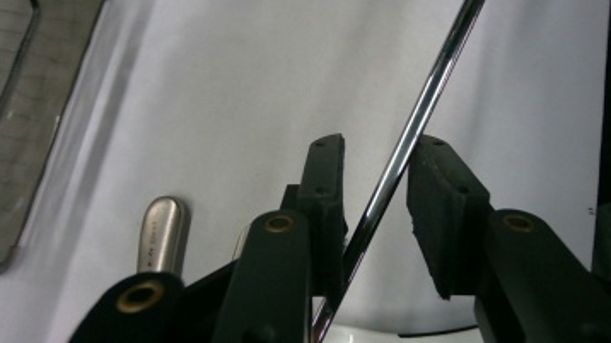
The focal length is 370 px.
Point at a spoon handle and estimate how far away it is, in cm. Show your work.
Position in the image: (164, 232)
Endpoints: (140, 232), (186, 238)
Size in the image = √((186 − 140)² + (238 − 232)²) = 46 px
True size ≈ 1.9 cm
Distance = focal length × true size / size in the image = 370 × 1.9 / 46 = 15.3 cm
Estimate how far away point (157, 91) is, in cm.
17.5
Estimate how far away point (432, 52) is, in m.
0.172
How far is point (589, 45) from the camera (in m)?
0.168
